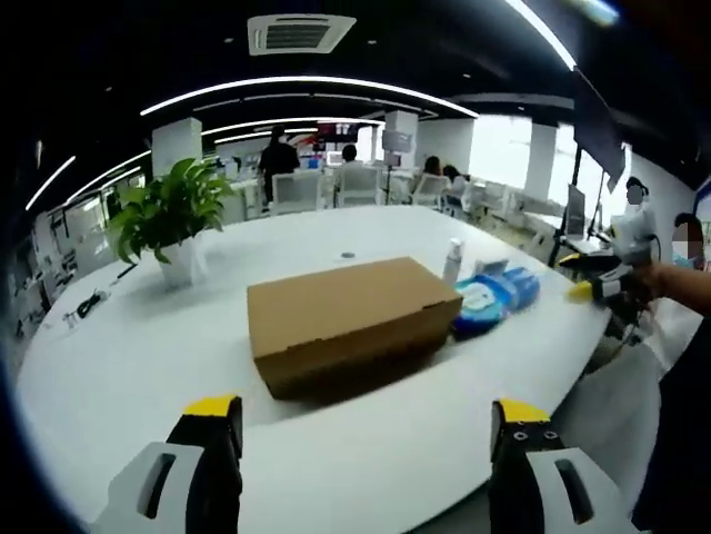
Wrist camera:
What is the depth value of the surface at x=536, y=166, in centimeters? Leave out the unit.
314.3

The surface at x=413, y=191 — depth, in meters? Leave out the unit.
2.853

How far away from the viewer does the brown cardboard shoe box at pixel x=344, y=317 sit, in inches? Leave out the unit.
11.4

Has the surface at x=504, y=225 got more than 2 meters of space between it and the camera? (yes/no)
yes

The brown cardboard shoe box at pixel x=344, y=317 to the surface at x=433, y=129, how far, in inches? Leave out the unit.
255.1

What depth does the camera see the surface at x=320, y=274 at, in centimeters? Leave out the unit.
37.6

